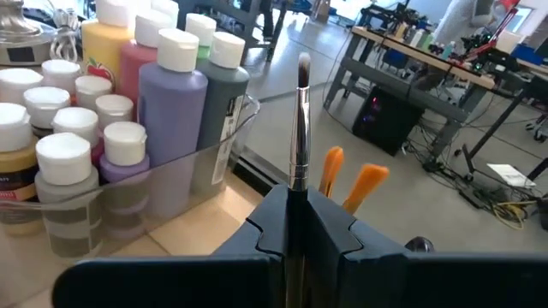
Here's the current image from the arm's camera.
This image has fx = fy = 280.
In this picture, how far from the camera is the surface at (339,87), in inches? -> Around 113.8 in
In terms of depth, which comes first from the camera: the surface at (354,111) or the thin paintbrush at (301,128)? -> The thin paintbrush at (301,128)
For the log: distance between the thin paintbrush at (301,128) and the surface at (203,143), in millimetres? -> Around 175 mm
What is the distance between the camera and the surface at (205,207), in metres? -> Around 0.298 m
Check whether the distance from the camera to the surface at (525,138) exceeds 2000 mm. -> Yes
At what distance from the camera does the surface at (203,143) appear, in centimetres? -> Around 25.2 cm
